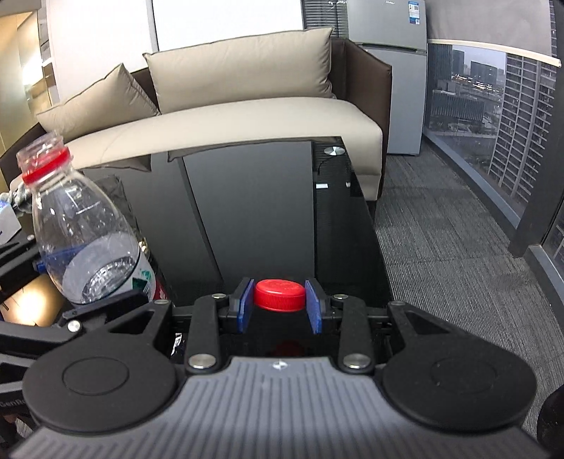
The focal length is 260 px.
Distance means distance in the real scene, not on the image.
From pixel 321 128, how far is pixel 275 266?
0.652 metres

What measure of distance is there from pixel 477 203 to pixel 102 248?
1.486 metres

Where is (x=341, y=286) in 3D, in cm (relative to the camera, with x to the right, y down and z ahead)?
(5.8, 6.1, 23.7)

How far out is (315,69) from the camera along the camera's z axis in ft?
3.716

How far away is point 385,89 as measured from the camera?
2.233ft

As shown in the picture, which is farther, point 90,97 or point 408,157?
point 408,157

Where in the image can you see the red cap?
(280, 295)

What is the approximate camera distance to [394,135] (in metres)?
1.495

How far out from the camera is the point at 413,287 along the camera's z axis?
30.23 inches

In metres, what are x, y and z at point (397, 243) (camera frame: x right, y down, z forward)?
(0.454, 0.084, 0.937)

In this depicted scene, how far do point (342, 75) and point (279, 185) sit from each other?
3.964 feet

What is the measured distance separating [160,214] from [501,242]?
4.139 feet

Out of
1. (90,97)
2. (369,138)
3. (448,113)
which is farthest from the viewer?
(448,113)

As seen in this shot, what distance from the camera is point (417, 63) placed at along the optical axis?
1197 mm

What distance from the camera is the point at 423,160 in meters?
1.502

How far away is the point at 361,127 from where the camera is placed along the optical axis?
78.2 cm

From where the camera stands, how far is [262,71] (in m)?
1.139

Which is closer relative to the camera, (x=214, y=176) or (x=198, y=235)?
(x=198, y=235)
